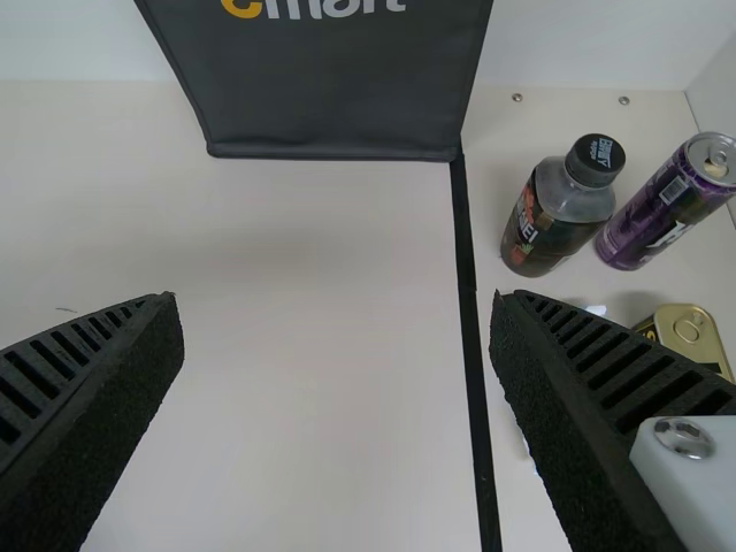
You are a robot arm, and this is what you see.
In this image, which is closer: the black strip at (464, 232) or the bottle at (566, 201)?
The bottle is nearer.
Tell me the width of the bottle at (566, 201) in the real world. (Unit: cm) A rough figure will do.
Just about 8 centimetres.
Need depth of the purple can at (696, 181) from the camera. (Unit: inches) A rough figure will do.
Approximately 14 inches.
